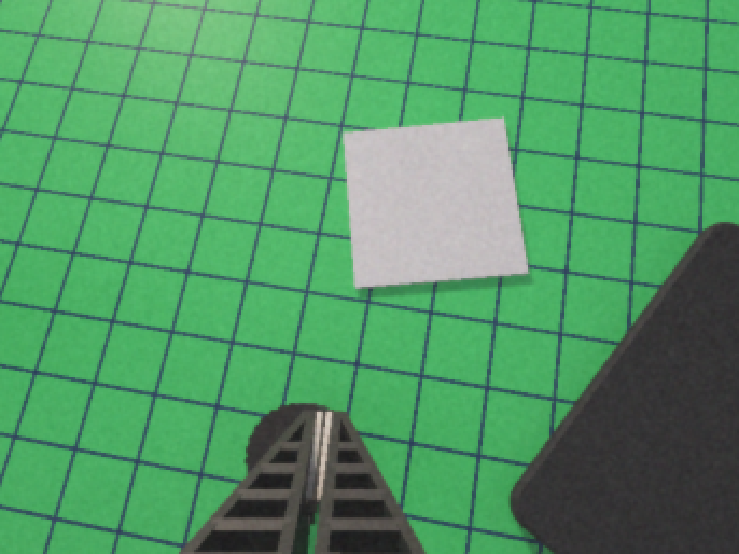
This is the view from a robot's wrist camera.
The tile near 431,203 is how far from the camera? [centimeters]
That's 21.2 cm.
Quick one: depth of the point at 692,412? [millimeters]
The depth is 180 mm.
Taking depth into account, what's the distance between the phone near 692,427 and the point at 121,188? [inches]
Estimated: 10.1 in.
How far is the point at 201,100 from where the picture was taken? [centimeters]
The point at 201,100 sits about 23.2 cm away.
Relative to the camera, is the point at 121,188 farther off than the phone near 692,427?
Yep.
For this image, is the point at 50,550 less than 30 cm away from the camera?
Yep.
